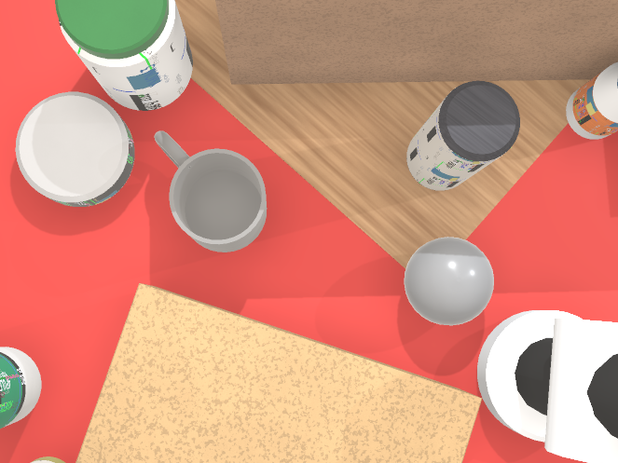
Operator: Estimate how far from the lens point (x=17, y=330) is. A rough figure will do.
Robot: 623mm.
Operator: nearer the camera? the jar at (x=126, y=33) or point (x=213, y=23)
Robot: The jar at (x=126, y=33).
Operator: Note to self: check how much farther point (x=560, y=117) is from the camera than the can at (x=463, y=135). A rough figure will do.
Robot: 143mm.
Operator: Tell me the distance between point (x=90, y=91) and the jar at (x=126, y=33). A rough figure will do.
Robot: 151mm.
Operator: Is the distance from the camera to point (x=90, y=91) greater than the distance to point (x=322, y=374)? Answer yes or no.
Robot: Yes.
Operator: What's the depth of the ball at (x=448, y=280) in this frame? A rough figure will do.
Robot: 575mm.
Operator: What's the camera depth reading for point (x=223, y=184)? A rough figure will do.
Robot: 637mm.
